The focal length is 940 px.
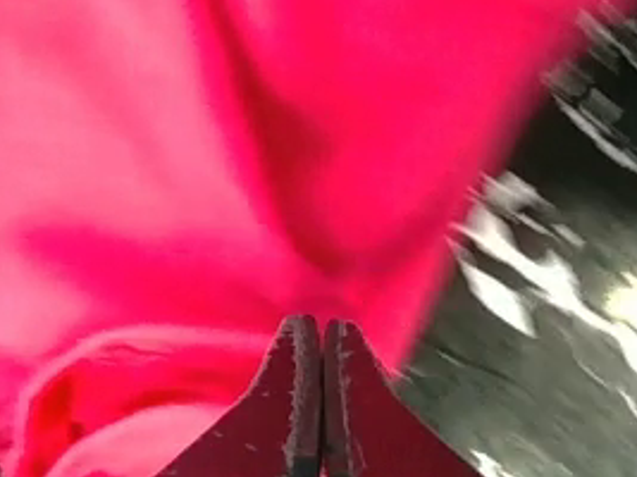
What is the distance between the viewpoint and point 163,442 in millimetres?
223

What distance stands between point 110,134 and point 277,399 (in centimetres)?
11.6

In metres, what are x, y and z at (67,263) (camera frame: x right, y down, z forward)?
(-0.061, 0.006, 0.230)

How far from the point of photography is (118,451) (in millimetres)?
230

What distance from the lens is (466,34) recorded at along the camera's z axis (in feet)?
0.536

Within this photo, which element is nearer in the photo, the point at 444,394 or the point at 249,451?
the point at 249,451

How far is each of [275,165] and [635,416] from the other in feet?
0.284

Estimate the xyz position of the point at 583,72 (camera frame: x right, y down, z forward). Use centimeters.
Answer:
(4.8, -3.0, 16.8)

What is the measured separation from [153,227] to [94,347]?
0.038 meters

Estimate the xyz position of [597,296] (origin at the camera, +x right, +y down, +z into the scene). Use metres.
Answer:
(0.054, 0.011, 0.179)

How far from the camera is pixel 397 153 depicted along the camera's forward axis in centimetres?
17.9

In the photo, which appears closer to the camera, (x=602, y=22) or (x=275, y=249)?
(x=602, y=22)

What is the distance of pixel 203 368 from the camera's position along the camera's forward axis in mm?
217

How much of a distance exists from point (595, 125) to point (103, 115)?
0.106 metres

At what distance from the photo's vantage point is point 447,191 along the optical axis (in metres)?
0.180

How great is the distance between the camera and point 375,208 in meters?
0.185

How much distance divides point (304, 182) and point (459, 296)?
0.134 ft

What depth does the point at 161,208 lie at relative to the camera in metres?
0.208

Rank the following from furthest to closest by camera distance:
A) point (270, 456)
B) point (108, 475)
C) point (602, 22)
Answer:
point (108, 475) > point (602, 22) > point (270, 456)

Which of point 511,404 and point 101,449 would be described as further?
point 101,449

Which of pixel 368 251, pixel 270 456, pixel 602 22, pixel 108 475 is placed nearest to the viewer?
pixel 270 456

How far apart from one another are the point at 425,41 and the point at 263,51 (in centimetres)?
3.3

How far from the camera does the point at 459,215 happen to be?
18.5 cm
